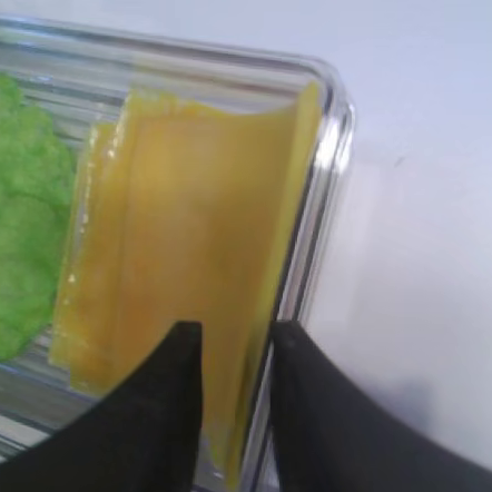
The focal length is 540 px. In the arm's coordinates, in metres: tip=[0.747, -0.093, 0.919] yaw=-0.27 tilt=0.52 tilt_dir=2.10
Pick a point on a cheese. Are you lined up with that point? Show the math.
Cheese: at (178, 244)
Spot straight below the gripper: (315, 317)
Offset right in the picture ≈ -0.032 m
Offset up in the picture ≈ 0.025 m
Picture right, in the arm's axes = (cos(yaw), sin(yaw)) = (cos(-0.27), sin(-0.27)) = (0.964, -0.267)
Picture up, in the arm's axes = (-sin(yaw), cos(yaw)) = (0.267, 0.964)
Move = offset right × picture right + offset up × picture up = -0.032 × (0.964, -0.267) + 0.025 × (0.267, 0.964) = (-0.024, 0.033) m
New position = tip + move = (0.747, -0.093) + (-0.024, 0.033) = (0.723, -0.060) m
Distance to move = √((-0.024)² + 0.033²) = 0.041 m
Lined up (within 0.02 m)? 0.041 ≥ 0.02, so no
